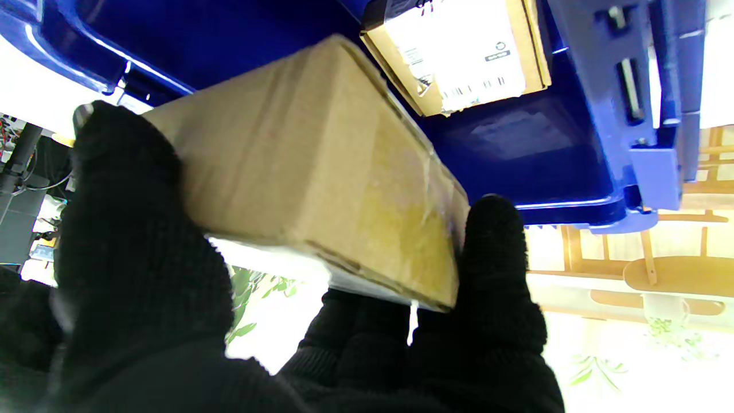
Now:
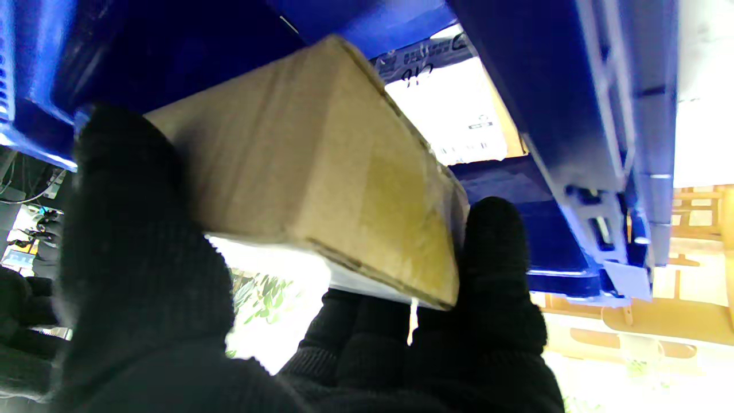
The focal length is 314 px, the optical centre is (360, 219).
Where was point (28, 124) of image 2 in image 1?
[52, 28]
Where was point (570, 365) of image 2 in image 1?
[590, 327]
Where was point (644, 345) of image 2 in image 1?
[669, 304]
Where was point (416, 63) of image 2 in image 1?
out of view
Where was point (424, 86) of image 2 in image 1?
[438, 14]
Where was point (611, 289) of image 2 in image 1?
[638, 203]
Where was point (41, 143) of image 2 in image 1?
[65, 57]
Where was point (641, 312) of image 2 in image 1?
[666, 271]
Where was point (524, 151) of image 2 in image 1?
[543, 84]
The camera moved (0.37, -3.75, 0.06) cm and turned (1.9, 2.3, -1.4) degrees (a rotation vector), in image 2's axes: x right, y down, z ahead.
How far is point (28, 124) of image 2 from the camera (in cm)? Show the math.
Match in image 1: (52, 28)
Lens distortion: too large to triangulate
Estimated depth ≈ 12.3 cm
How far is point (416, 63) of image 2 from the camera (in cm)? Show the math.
Match in image 1: out of view, so can't triangulate
Estimated depth ≈ 20.4 cm
